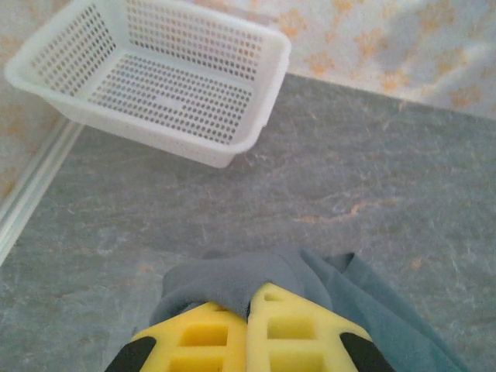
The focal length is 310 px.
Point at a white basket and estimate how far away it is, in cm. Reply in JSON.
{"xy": [180, 77], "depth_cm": 56.1}
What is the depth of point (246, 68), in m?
0.550
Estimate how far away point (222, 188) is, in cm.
46.2
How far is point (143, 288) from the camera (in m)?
0.380
